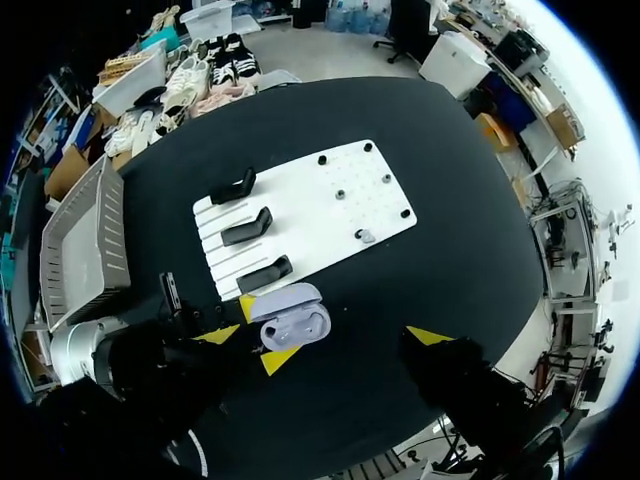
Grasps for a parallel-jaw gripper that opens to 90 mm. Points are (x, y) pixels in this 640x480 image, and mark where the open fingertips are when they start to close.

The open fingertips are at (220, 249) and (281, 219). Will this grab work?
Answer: Yes

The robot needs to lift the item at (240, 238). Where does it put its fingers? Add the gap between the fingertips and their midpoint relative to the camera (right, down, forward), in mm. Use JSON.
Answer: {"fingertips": [[243, 218], [256, 247]], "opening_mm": 44, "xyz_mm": [-95, -24, 256]}

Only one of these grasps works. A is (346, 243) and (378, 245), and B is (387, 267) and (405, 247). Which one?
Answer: A

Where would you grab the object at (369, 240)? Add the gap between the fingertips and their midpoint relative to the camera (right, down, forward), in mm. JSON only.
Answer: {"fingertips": [[346, 244], [378, 240]], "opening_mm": 45, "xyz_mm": [51, -12, 273]}

